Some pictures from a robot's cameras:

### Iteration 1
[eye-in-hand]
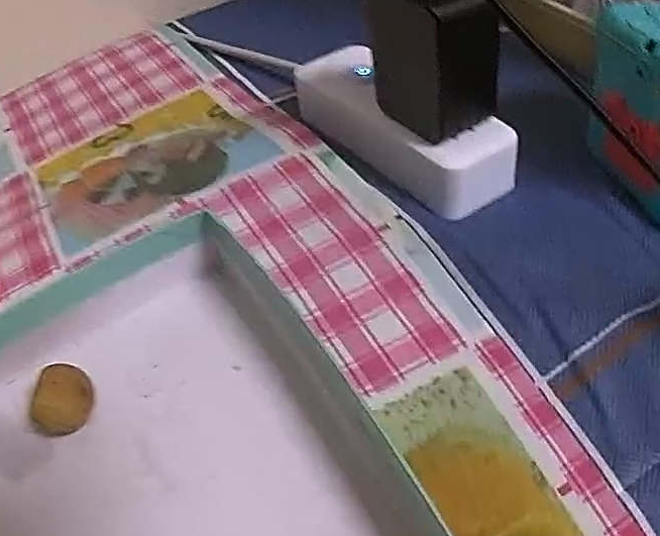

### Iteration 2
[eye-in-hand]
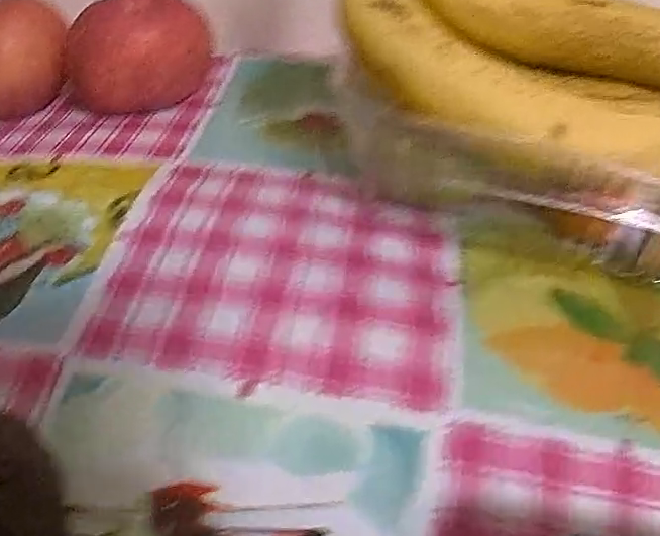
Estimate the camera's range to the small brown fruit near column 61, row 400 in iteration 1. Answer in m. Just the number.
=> 0.191
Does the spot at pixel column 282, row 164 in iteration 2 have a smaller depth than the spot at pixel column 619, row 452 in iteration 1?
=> no

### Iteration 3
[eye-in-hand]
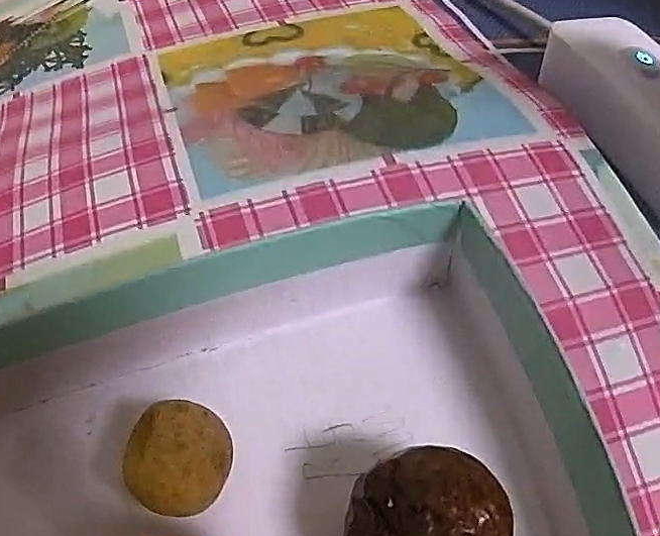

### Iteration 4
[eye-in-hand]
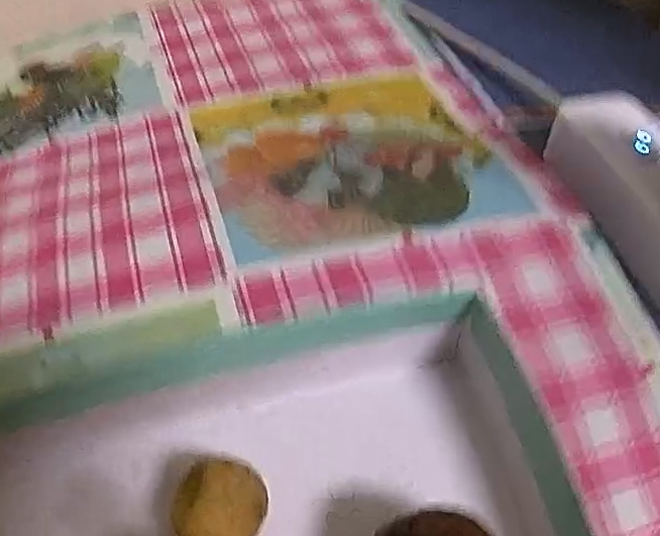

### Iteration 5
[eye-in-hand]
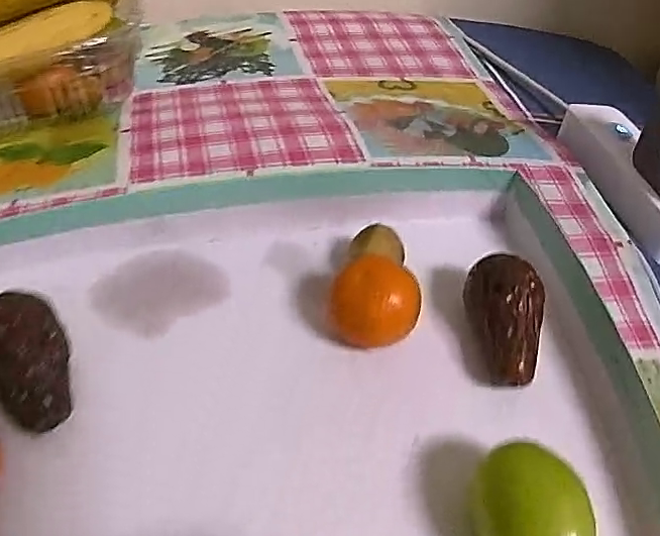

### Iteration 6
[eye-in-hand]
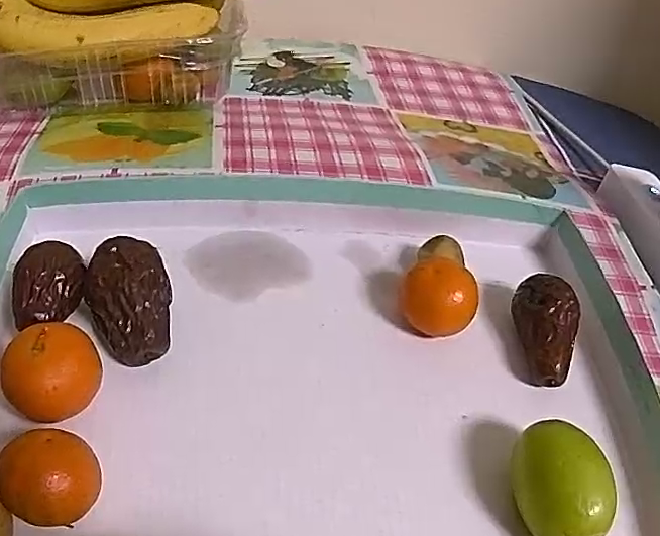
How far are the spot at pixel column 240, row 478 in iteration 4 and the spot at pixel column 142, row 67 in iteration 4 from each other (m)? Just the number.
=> 0.244
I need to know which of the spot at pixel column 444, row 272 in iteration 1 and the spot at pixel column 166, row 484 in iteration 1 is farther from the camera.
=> spot at pixel column 444, row 272 in iteration 1
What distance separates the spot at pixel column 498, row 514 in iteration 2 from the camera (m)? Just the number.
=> 0.163
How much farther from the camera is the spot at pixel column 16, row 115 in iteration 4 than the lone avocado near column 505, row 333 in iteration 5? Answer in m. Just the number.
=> 0.060
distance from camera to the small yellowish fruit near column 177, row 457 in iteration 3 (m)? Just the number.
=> 0.116
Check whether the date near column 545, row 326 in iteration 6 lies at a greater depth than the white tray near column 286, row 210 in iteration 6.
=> no
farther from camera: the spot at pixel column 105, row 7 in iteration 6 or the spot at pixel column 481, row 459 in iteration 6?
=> spot at pixel column 105, row 7 in iteration 6
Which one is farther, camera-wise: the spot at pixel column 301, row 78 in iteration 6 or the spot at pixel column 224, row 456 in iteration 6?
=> spot at pixel column 301, row 78 in iteration 6
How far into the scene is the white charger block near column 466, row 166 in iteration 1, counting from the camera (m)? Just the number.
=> 0.258
